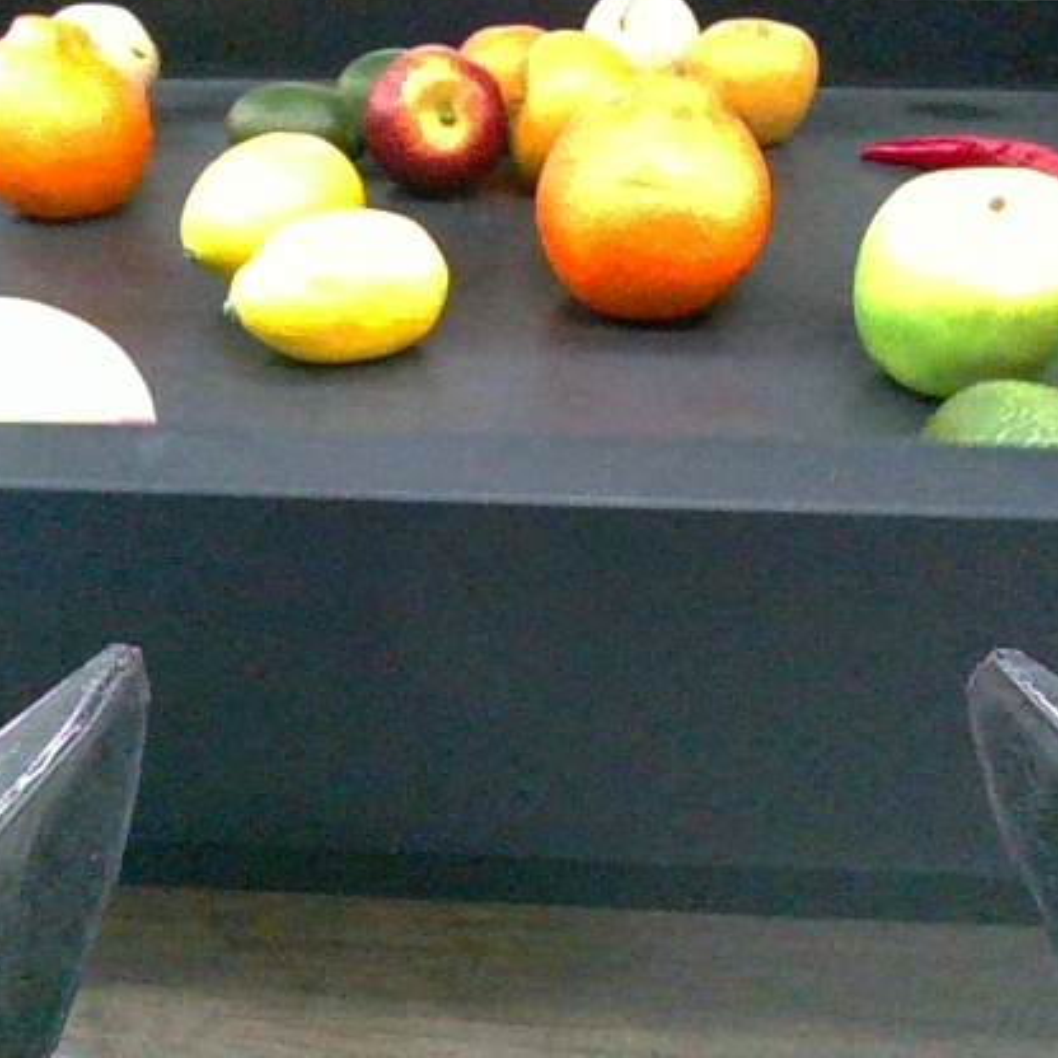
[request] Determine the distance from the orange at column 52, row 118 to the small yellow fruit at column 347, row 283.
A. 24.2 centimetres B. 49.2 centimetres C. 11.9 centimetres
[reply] A
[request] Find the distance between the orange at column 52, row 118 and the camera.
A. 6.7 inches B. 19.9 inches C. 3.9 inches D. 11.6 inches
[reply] B
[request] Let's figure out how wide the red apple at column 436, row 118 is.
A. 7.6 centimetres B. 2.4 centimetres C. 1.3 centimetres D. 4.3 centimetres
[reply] A
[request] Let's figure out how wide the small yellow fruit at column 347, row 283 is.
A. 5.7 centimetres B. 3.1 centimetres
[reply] A
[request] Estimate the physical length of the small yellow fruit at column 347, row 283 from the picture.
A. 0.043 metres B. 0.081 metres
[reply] B
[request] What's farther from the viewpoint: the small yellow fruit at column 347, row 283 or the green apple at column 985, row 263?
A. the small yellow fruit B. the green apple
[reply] A
